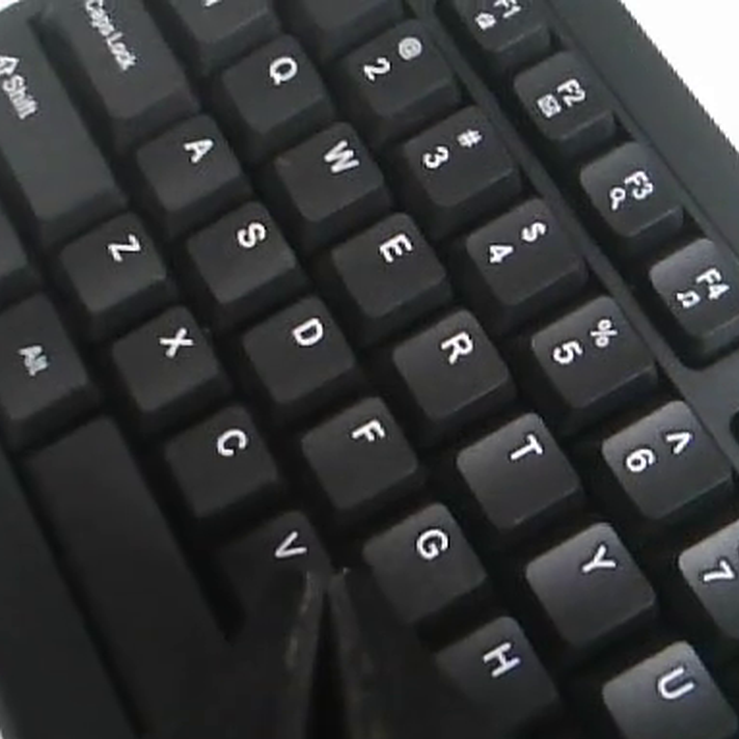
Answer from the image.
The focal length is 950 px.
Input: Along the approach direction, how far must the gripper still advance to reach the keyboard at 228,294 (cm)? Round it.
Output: 5
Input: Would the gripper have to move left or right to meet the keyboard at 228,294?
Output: left
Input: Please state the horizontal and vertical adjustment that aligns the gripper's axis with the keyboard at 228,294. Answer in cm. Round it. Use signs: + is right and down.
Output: (-1, -4)
